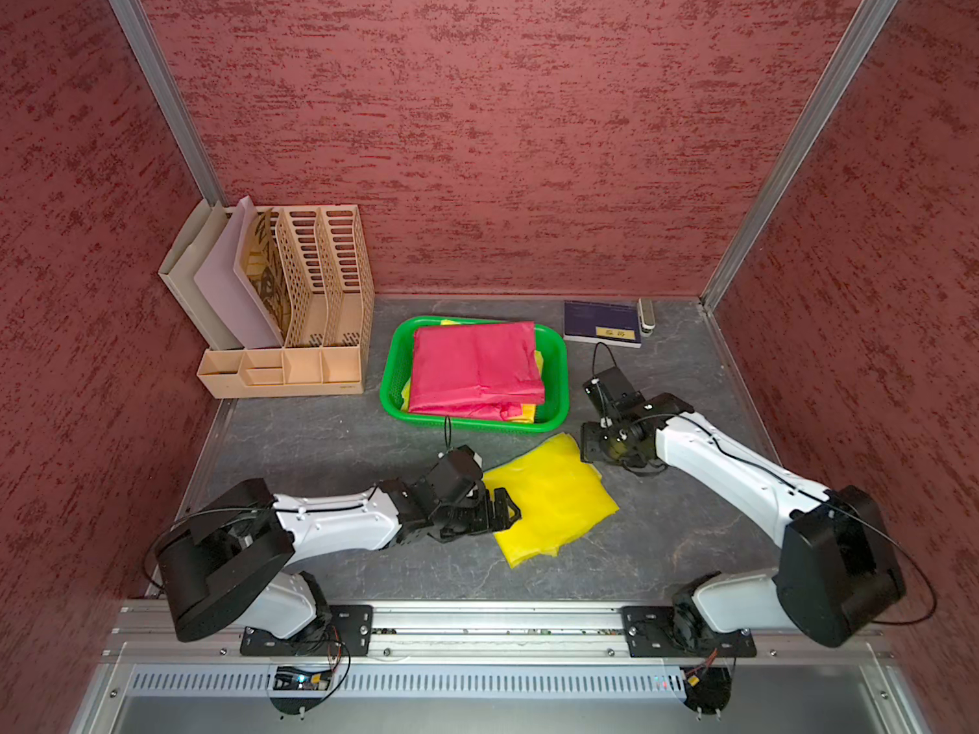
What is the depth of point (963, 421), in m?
0.64
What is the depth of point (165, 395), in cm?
88.2
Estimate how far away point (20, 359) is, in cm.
59.3
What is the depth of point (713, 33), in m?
0.79
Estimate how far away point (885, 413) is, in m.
0.75
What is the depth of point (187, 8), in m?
0.77
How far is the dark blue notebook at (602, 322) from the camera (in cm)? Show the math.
Edge pixels: (565, 320), (640, 325)
True size ≈ 18.5 cm
Apparent size = √((640 - 565)² + (325 - 320)²) = 75 px
Focal length ≈ 470 px
Distance = focal length · true size / apparent size = 470 · 18.5 / 75 = 115.9 cm
